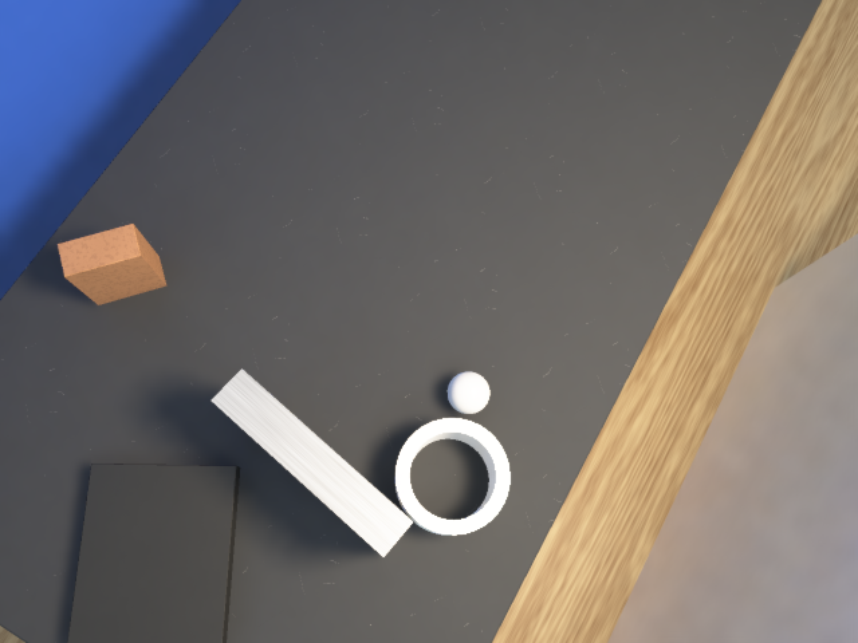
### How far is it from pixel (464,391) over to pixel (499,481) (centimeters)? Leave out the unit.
9

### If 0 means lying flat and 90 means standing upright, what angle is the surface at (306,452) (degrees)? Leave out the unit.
0

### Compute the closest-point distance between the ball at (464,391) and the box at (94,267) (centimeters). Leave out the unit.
29

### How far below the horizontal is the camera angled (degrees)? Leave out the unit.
74

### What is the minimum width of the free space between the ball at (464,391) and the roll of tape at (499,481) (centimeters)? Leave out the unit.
1

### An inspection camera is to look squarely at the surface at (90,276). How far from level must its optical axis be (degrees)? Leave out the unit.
1

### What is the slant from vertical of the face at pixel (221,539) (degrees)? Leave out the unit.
90

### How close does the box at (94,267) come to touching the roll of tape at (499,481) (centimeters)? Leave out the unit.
28

